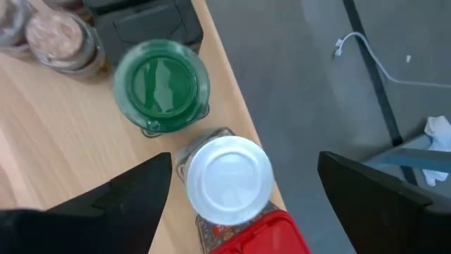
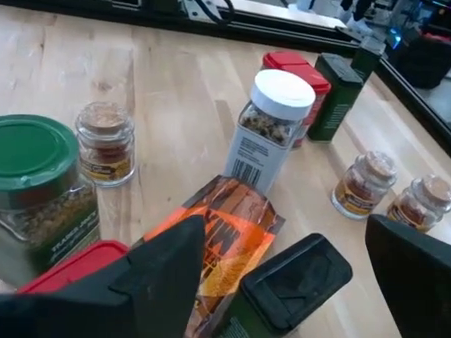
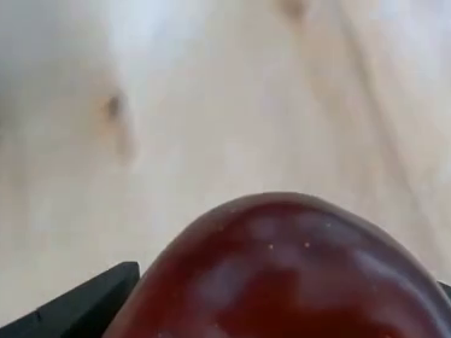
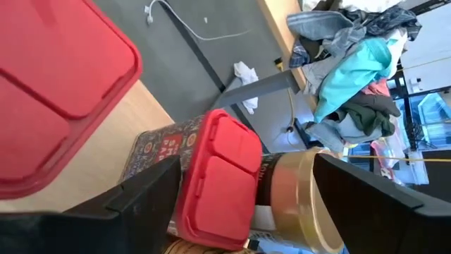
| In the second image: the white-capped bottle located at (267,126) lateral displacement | 0.4 centimetres to the left |
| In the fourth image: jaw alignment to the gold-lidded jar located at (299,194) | 2.9 centimetres to the right, then 2.1 centimetres down |
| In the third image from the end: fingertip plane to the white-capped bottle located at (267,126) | 13.1 centimetres |
